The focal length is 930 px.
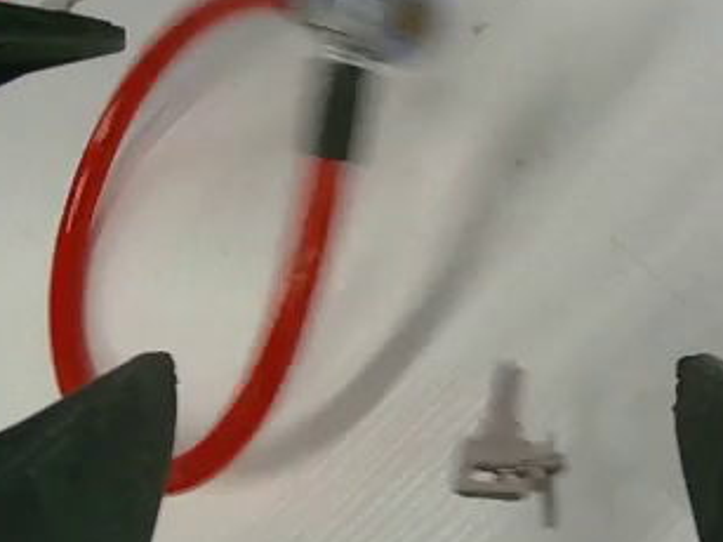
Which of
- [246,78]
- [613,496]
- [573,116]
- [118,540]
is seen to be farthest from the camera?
[246,78]

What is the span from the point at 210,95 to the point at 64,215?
0.264 feet

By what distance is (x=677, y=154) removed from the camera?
1.017ft

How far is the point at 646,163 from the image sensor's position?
12.35 inches

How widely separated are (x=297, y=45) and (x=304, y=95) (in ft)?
0.080

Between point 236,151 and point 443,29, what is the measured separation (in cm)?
10.0

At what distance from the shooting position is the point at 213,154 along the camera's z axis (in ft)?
1.292

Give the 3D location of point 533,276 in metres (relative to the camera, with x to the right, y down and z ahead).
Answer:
(0.060, 0.002, 0.319)

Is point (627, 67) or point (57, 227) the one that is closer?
point (627, 67)

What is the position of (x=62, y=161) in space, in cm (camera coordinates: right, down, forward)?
(-13.6, -5.0, 43.0)

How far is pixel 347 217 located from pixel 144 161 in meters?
0.106

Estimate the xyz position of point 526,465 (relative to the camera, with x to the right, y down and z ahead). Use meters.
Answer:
(0.052, 0.061, 0.286)

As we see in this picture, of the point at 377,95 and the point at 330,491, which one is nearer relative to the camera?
the point at 330,491

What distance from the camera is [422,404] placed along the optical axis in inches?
12.70

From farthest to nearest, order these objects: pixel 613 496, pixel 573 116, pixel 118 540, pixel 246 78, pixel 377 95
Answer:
pixel 246 78
pixel 377 95
pixel 573 116
pixel 613 496
pixel 118 540

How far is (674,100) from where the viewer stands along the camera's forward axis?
12.42 inches

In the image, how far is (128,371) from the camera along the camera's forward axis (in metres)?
0.138

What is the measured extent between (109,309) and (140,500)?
28.1 centimetres

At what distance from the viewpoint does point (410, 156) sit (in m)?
0.353

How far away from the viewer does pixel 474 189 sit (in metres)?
0.338

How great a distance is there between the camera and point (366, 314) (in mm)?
342
